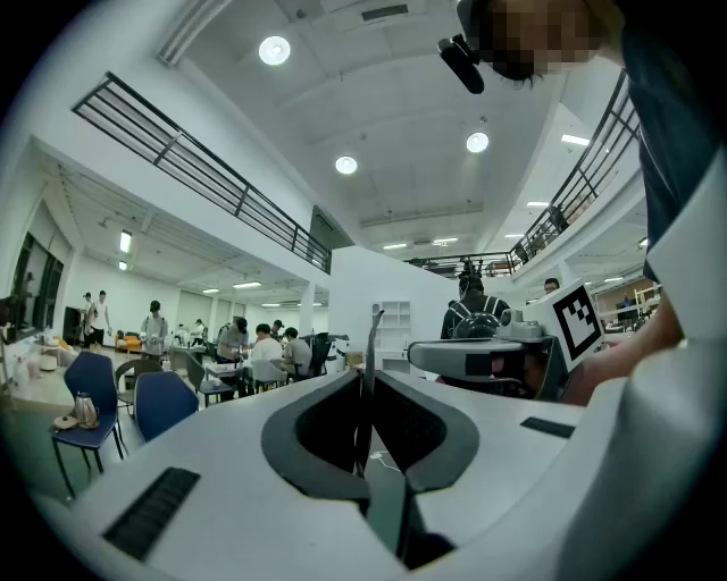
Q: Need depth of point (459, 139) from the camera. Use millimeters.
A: Around 3862 mm
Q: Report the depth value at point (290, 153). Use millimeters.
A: Around 3780 mm
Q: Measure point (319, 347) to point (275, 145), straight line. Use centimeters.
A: Around 485.6 cm
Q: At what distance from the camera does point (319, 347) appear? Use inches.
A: Around 111.4 in
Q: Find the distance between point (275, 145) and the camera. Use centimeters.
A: Around 329.3 cm
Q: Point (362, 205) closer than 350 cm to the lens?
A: Nope
